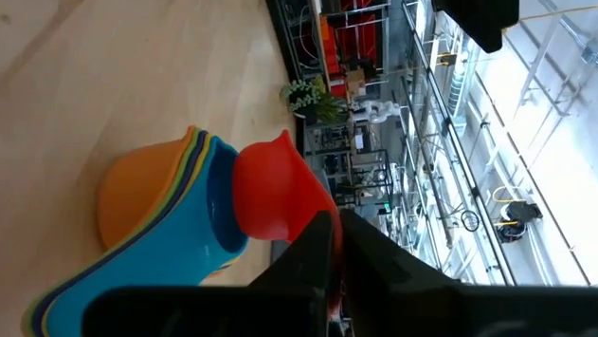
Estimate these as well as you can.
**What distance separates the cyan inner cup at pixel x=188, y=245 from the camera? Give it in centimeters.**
Around 13.4 cm.

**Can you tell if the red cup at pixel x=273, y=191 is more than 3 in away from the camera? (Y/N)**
Y

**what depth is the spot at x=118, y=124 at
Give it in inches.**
The depth is 7.4 in.

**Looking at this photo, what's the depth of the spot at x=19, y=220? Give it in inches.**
I'd say 5.0 in.

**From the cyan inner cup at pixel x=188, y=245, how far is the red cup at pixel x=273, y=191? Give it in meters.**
Straight line: 0.044 m.

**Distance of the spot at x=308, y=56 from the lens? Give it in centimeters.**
It's 371.9 cm away.

